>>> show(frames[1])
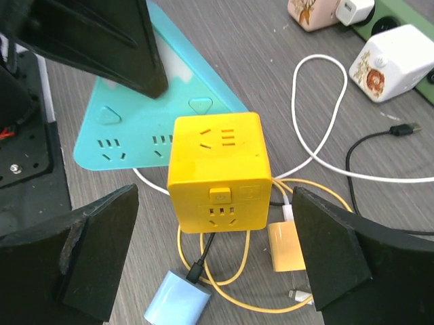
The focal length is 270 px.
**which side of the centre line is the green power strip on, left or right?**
right

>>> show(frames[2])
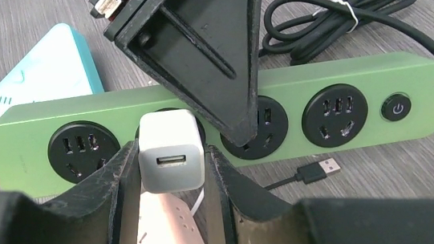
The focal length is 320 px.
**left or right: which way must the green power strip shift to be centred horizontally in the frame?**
right

